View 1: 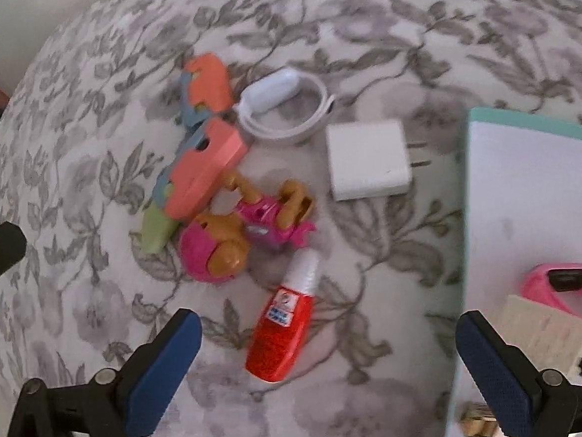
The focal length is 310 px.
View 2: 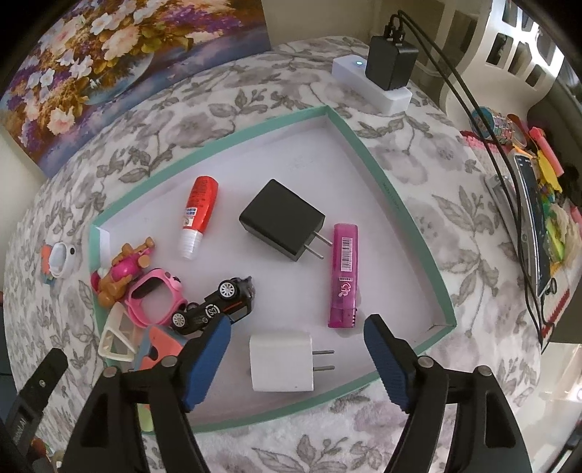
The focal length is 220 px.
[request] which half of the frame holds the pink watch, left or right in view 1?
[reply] Right.
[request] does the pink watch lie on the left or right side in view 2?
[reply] Left.
